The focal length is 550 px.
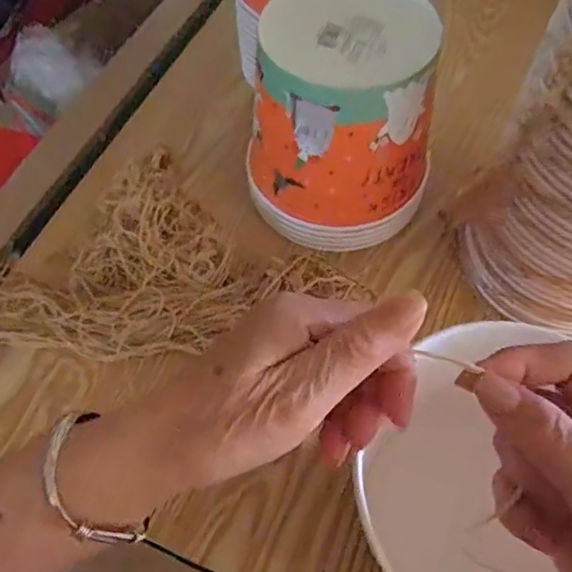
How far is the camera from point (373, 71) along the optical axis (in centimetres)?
36.8

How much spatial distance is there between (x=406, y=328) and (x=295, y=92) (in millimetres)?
223

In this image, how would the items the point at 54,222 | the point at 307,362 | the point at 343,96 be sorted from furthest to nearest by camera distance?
the point at 54,222 → the point at 343,96 → the point at 307,362

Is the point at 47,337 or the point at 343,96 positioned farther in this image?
the point at 47,337

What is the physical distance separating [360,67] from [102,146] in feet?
0.975

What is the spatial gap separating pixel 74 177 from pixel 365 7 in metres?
0.314

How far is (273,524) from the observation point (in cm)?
38.3

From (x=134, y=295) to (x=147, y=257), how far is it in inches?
1.29

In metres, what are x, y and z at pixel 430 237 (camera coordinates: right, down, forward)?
(0.130, -0.043, 0.499)

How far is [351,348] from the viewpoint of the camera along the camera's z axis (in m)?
0.208

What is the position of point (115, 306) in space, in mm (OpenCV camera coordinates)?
(-138, 17, 446)

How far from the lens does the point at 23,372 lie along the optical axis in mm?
438

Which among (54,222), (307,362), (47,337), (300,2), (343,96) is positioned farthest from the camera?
(54,222)

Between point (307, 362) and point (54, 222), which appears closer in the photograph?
point (307, 362)

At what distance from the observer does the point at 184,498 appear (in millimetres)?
391

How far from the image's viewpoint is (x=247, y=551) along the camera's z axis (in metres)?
0.377

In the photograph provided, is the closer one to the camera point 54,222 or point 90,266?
point 90,266

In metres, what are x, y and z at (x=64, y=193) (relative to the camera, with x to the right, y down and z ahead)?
(-0.214, -0.089, 0.531)

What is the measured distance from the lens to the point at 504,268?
42.4cm

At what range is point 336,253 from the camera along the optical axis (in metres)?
0.482

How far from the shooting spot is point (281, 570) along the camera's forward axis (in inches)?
14.60

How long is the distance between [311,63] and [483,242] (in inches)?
7.52

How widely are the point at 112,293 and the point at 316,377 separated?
288 millimetres
